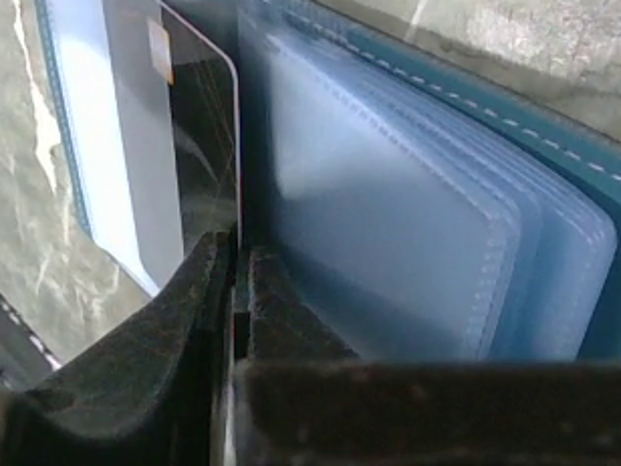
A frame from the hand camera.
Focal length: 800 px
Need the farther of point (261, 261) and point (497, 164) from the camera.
Point (261, 261)
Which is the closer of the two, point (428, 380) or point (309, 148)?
Point (428, 380)
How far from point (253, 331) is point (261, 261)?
~1.3 inches
